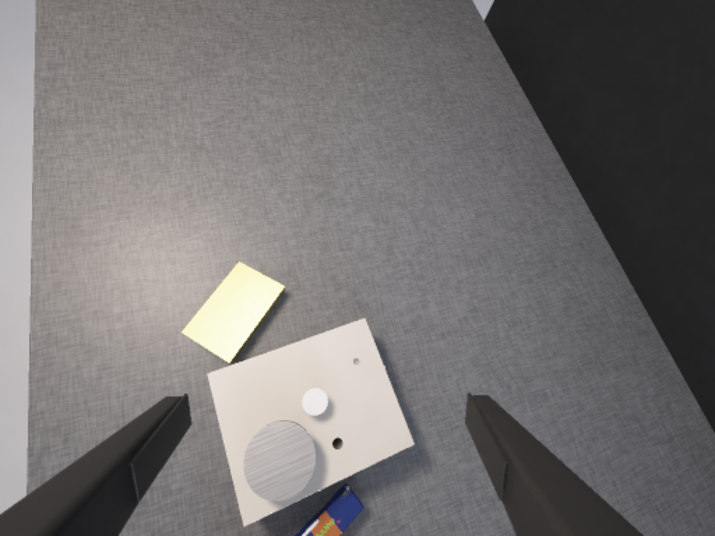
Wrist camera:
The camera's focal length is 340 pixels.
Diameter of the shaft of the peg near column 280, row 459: 5.1 cm
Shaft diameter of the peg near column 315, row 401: 2.0 cm
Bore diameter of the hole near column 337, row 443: 0.8 cm
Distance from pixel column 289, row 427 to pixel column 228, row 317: 12.4 cm
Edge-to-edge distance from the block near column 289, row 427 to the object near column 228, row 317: 0.7 cm
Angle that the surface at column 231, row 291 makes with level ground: 13 degrees
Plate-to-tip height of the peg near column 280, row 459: 1.7 cm
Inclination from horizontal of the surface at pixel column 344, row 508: 0 degrees
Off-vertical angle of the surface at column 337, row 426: 90 degrees
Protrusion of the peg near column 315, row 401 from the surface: 1.1 cm
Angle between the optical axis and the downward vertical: 23 degrees
